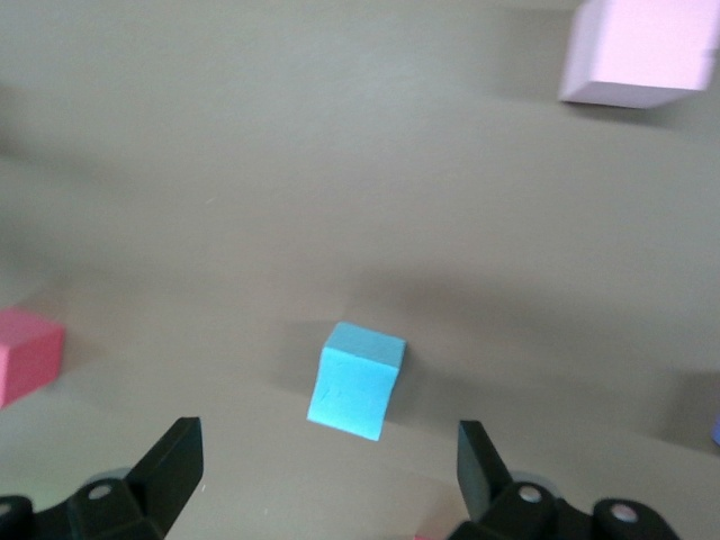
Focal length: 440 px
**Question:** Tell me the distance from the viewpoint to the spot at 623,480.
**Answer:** 36.7 centimeters.

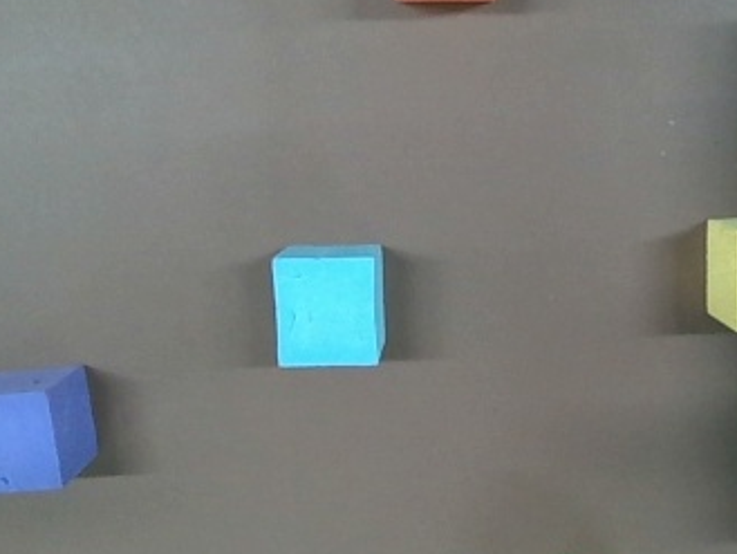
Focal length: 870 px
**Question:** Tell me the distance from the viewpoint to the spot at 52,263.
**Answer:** 56.3 centimeters.

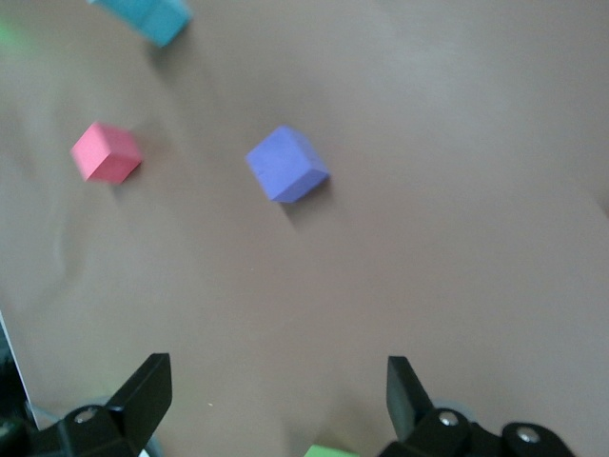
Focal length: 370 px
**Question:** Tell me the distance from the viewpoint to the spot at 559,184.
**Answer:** 35.2 centimeters.

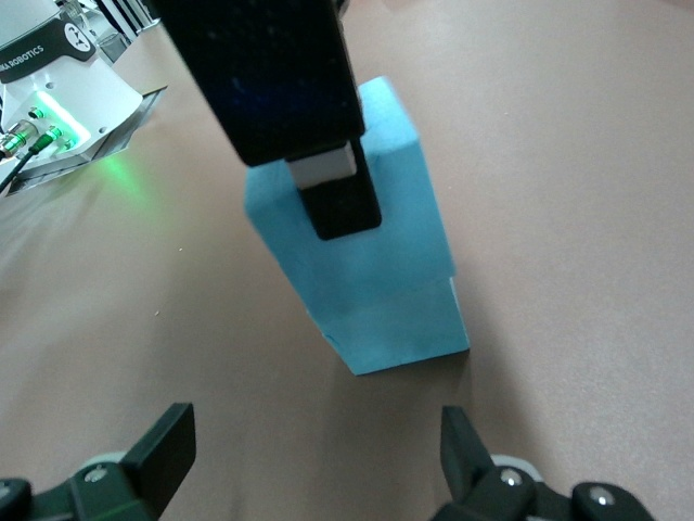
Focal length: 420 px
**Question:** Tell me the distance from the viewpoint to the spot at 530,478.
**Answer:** 10.4 centimeters.

